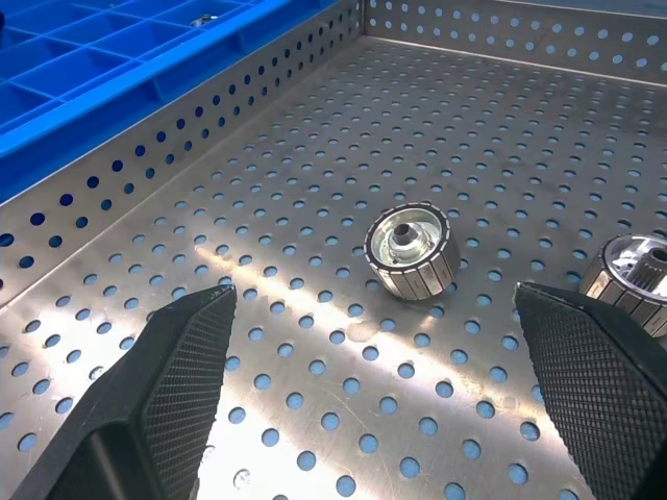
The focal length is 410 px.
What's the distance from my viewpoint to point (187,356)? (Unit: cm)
7.1 cm.
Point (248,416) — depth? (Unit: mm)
Its depth is about 165 mm.
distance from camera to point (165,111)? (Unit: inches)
Roughly 10.0 in.
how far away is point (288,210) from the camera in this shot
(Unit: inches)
Looks like 9.8 in.
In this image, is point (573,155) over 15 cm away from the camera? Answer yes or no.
yes
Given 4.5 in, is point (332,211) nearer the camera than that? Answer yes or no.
no
